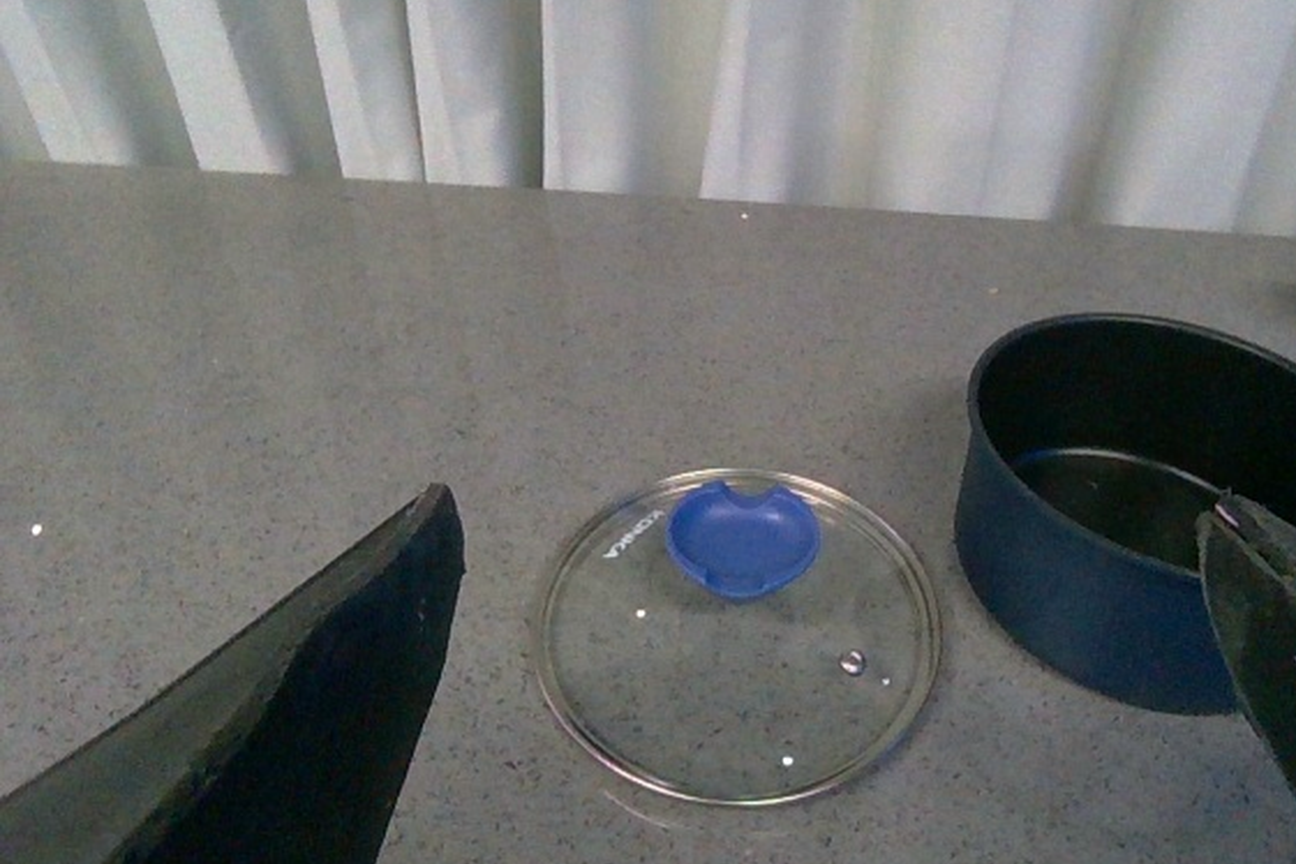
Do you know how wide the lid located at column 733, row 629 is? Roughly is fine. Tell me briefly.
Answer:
About 17 centimeters, judging by the image.
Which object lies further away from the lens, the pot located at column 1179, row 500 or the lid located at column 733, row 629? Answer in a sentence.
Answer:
The pot is further away.
